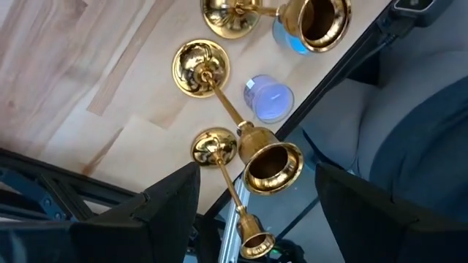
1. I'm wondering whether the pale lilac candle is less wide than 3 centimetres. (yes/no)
No
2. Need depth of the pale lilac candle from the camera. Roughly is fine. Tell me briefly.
Estimated at 28 centimetres.
